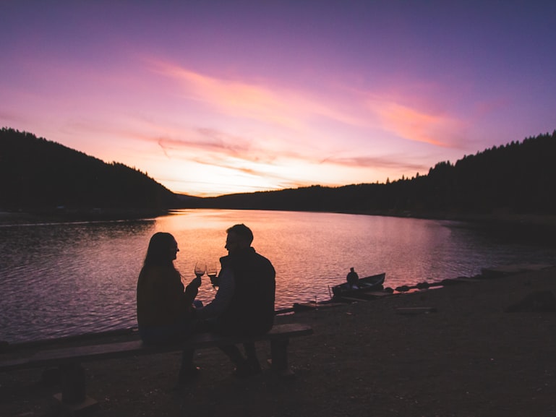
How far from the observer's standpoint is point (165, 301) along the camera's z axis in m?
5.60

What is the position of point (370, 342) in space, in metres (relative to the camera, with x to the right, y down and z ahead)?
(2.59, 3.76, 9.52)

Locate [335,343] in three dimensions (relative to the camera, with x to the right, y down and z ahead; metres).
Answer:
(1.63, 3.79, 9.61)

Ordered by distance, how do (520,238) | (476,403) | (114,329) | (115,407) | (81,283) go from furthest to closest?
(520,238) → (81,283) → (114,329) → (115,407) → (476,403)

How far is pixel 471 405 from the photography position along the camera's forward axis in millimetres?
5181

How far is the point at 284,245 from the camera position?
5837 cm

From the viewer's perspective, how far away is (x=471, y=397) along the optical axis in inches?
214

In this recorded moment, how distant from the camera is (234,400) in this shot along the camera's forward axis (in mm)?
5935

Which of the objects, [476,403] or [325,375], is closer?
[476,403]

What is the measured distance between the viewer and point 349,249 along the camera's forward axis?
52.0m

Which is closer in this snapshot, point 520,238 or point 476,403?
point 476,403

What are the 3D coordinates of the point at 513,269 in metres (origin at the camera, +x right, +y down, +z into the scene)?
(18.37, 4.76, 26.15)

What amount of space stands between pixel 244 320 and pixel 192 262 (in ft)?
118

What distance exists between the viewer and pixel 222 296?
19.0 feet

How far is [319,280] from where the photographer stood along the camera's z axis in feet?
95.8

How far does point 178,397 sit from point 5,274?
32.1 metres

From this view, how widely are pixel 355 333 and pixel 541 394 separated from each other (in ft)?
19.3

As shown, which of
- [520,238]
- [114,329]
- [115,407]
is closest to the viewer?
[115,407]

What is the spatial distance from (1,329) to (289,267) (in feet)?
77.1

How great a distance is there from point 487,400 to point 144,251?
50.3 m

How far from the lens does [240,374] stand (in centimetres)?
672

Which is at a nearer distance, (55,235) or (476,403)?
(476,403)

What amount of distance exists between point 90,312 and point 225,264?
59.2ft
